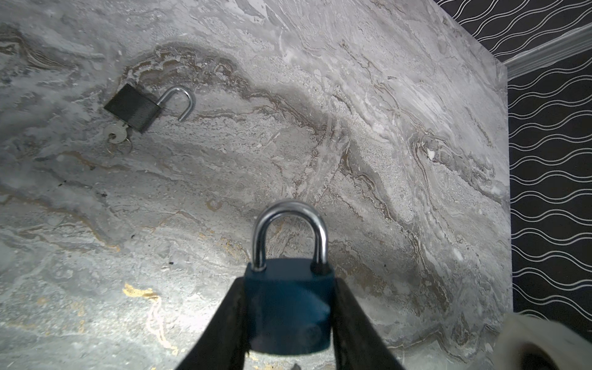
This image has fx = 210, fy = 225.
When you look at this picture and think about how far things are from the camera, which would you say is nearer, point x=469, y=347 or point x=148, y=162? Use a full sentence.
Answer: Comparing point x=469, y=347 and point x=148, y=162, the smaller distance from the camera belongs to point x=148, y=162.
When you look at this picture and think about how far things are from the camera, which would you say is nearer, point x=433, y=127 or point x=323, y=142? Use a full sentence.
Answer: Comparing point x=433, y=127 and point x=323, y=142, the smaller distance from the camera belongs to point x=323, y=142.
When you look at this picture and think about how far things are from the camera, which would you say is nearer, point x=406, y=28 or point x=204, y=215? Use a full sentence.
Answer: Comparing point x=406, y=28 and point x=204, y=215, the smaller distance from the camera belongs to point x=204, y=215.
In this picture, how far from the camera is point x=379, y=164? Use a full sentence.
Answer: Looking through the camera, point x=379, y=164 is about 31.7 centimetres away.
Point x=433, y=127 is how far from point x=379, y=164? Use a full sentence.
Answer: distance from point x=379, y=164 to point x=433, y=127 is roughly 16.1 centimetres
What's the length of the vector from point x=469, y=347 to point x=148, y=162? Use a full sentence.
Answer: The direct distance between point x=469, y=347 and point x=148, y=162 works out to 56.1 centimetres.
